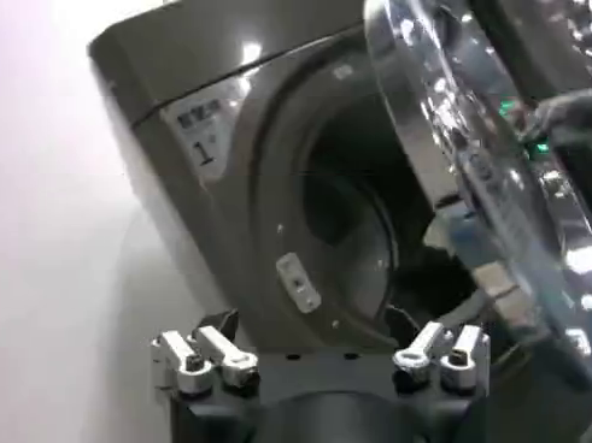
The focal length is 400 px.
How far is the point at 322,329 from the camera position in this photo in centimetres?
53.1

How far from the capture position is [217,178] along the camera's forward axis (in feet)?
1.773

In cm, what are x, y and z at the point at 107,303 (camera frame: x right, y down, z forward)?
(-51.4, 22.5, 108.3)

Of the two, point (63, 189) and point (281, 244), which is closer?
point (281, 244)

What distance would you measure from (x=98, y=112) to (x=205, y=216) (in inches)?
32.93

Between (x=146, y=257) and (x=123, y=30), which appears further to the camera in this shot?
(x=146, y=257)

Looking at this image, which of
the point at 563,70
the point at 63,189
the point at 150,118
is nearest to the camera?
the point at 150,118

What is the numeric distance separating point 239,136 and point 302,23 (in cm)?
22.7

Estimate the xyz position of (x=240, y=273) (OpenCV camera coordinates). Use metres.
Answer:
(-0.074, 0.070, 0.532)

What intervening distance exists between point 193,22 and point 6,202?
2.659 feet

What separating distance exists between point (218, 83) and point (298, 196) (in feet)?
0.641

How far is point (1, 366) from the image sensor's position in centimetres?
96.9

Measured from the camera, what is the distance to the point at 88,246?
1.097 metres

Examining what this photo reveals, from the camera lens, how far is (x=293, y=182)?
0.578 metres

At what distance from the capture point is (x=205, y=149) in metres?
0.542

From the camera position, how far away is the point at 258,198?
55.3 cm

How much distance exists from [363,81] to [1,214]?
98.4 cm

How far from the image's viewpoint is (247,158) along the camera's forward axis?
55.7cm

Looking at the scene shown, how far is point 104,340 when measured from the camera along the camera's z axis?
1.060 meters

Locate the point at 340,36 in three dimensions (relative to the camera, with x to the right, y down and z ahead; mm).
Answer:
(72, -299, 645)

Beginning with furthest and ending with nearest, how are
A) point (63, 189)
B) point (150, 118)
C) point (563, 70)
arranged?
1. point (63, 189)
2. point (563, 70)
3. point (150, 118)

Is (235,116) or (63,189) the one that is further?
(63,189)

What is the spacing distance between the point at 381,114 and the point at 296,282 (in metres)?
0.326
